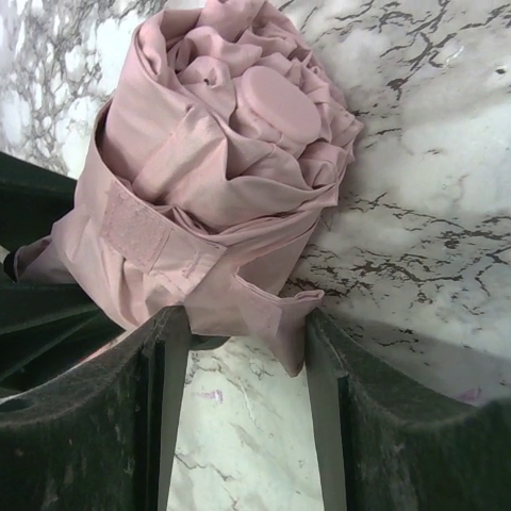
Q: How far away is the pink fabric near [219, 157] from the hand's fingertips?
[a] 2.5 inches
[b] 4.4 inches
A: a
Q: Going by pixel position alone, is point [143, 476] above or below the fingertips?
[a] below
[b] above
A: a
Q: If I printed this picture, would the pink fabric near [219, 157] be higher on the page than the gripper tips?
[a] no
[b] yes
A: b
